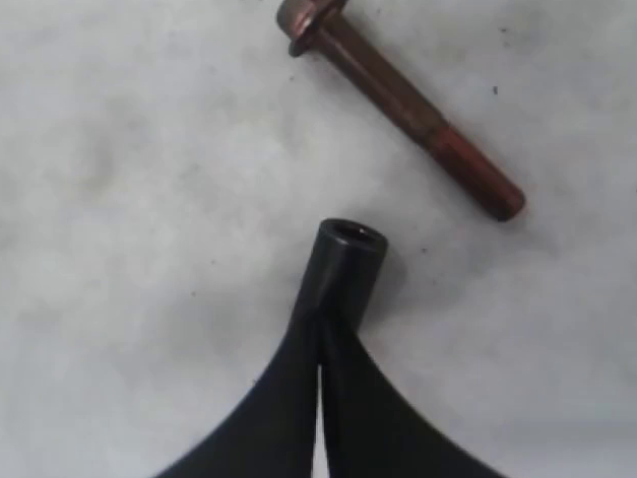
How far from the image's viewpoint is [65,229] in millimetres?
140

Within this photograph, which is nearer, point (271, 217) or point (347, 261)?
point (347, 261)

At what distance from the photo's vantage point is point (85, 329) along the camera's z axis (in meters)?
0.14

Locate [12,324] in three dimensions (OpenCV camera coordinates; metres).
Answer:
(-0.088, 0.024, 0.146)

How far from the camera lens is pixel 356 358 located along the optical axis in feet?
0.32

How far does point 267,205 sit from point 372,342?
0.05 meters

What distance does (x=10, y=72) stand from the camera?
0.13m

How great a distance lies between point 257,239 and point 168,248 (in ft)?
0.08

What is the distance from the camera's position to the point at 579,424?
13.2 centimetres

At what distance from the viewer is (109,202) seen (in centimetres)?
13.7

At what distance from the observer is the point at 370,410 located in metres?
0.08

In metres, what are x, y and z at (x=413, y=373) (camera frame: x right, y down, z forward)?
(0.025, 0.036, 0.134)

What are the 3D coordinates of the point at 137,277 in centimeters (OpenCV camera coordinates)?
(-5.0, 1.1, 13.9)

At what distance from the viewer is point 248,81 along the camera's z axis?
127mm

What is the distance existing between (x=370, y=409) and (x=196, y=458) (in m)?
0.03

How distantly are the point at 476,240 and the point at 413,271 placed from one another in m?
0.02

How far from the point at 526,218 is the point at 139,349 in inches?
4.31

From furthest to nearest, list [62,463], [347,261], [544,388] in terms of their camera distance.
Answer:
[62,463], [544,388], [347,261]

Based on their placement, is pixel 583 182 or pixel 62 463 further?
pixel 62 463

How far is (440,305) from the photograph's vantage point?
0.429ft

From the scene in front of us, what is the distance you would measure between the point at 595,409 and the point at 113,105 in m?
0.15

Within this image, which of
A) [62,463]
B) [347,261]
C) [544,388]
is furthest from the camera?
[62,463]

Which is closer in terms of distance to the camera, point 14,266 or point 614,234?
point 614,234
